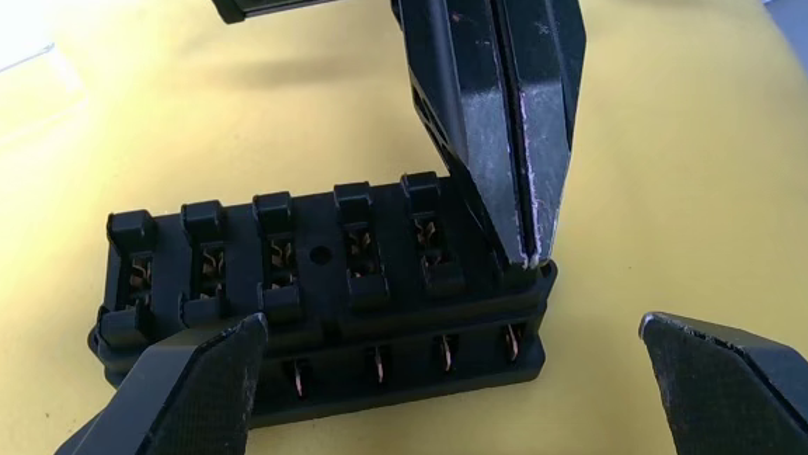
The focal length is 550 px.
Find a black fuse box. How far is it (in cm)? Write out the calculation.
Pixel: (389, 299)
Endpoints: (90, 332), (556, 271)
Span in the image = √((556 − 90)² + (332 − 271)²) = 470 px
Real span ≈ 9.0 cm
Distance = focal length × real span / span in the image = 550 × 9.0 / 470 = 10.5 cm
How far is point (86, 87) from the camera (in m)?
0.179
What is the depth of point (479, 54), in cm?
9.0
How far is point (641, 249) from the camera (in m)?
0.136
